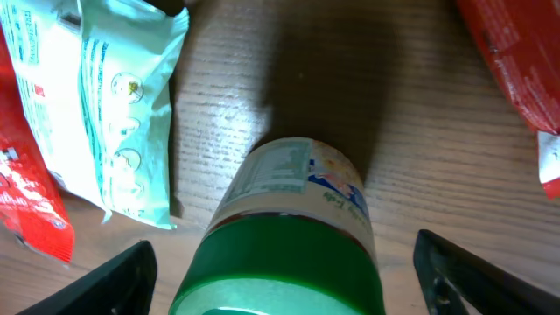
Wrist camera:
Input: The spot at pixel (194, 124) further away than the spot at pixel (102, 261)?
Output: no
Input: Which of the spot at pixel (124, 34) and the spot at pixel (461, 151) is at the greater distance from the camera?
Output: the spot at pixel (461, 151)
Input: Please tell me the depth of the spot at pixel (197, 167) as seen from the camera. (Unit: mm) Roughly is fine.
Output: 159 mm
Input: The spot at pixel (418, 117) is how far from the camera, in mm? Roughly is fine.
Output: 126 mm
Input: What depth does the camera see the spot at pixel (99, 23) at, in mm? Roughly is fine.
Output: 103 mm
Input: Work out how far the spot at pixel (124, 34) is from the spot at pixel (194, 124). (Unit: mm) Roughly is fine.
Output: 53 mm
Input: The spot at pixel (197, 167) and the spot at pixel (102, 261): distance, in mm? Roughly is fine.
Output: 128 mm
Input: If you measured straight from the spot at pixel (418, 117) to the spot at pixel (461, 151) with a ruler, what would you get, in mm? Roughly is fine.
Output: 27 mm
